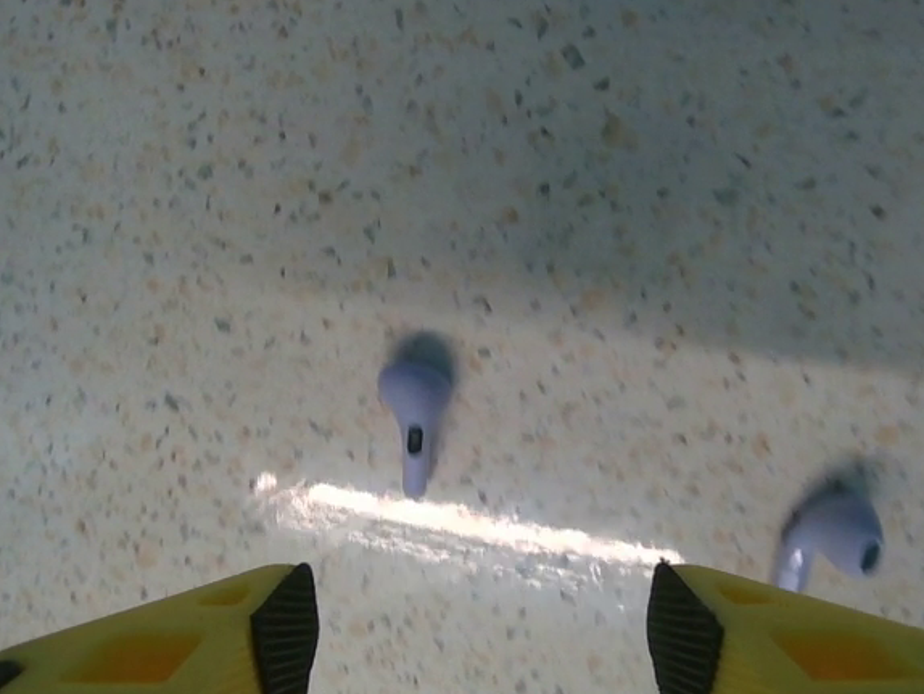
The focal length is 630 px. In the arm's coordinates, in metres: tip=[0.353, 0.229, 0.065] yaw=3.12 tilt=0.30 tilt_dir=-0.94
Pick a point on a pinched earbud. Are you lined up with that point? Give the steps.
Pinched earbud: pixel (836, 524)
Spot straight below the gripper: (522, 461)
Gap right in the image ≈ 0.064 m
Gap up in the image ≈ -0.005 m
Image right, in the arm's axes = (cos(yaw), sin(yaw)) = (cos(3.12), sin(3.12)) = (-1.000, 0.022)
Image up, in the arm's axes = (-sin(yaw), cos(yaw)) = (-0.022, -1.000)
Move = gap right × image right + gap up × image up = 0.064 × (-1.000, 0.022) + (-0.005) × (-0.022, -1.000) = (-0.064, 0.006) m
Goal = tip + move = (0.353, 0.229) + (-0.064, 0.006) = (0.289, 0.235) m
Length of the move = √((-0.064)² + 0.006²) = 0.064 m
Lined up (within 0.02 m)? 0.064 ≥ 0.02, so no
